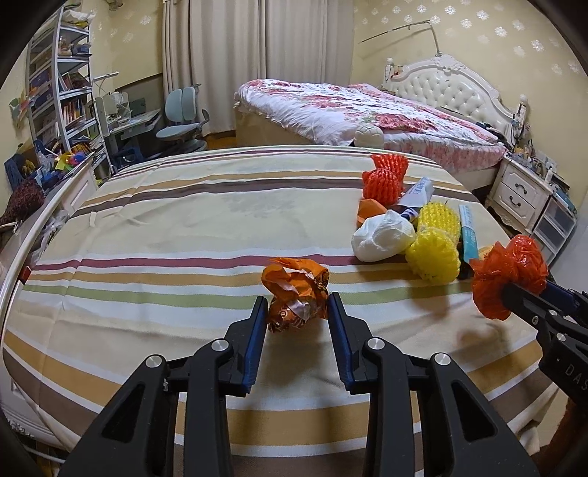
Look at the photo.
Q1. Of pixel 313,435 and pixel 240,317, which one is farther from the camera? Answer in JSON.
A1. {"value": "pixel 240,317"}

Q2. Of pixel 445,292 and pixel 223,236, which one is farther from the camera? Answer in JSON.
A2. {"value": "pixel 223,236"}

Q3. Of pixel 249,398 and pixel 450,187, which one is farther from the camera? Answer in JSON.
A3. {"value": "pixel 450,187"}

Q4. what depth is pixel 346,262 at
Measure in cm. Answer in JSON.
A4. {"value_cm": 19.5}

Q5. For the log: distance between pixel 346,262 and pixel 445,292 in cm? Answer in JSON.
A5. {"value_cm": 9.8}

Q6. Work out how far pixel 313,435 is from pixel 240,317. Measure in cm. Answer in JSON.
A6. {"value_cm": 9.6}

